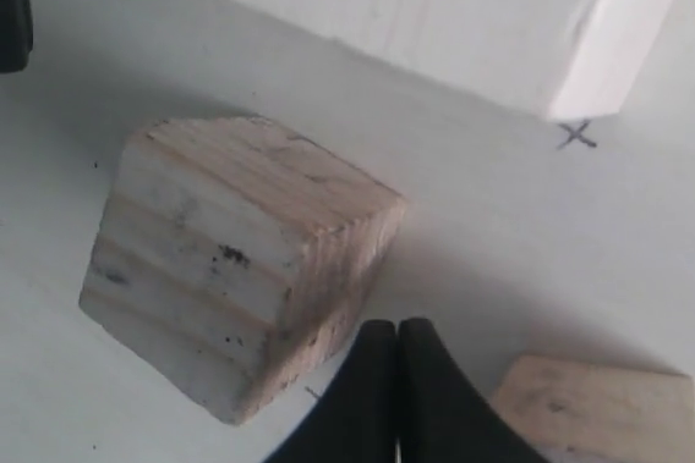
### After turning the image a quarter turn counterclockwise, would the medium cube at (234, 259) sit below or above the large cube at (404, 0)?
Below

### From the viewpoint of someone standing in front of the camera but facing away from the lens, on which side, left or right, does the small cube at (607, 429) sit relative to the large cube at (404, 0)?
Right

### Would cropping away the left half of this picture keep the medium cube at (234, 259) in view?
No

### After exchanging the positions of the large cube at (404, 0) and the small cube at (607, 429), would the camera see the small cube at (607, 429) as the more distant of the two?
No

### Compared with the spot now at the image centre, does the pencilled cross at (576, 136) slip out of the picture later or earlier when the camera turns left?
Earlier

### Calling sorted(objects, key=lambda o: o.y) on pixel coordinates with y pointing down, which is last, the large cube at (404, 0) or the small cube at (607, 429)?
The small cube

